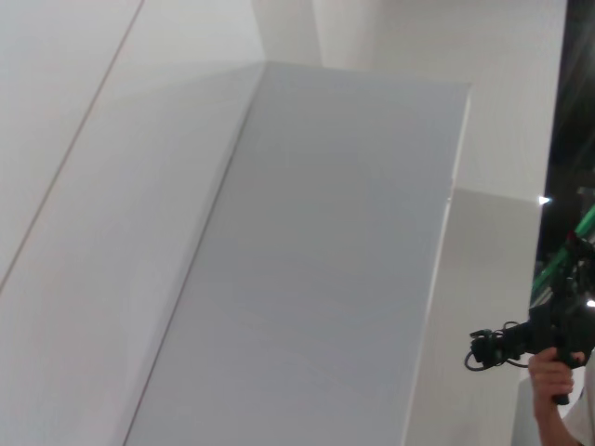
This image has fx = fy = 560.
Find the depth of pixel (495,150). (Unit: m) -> 2.185 m
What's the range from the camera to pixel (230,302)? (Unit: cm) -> 91.5 cm
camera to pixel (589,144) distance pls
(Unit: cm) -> 475.8 cm
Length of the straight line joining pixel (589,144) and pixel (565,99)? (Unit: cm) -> 53.0 cm
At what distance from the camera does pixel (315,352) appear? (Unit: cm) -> 86.1 cm
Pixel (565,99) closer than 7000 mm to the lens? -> yes
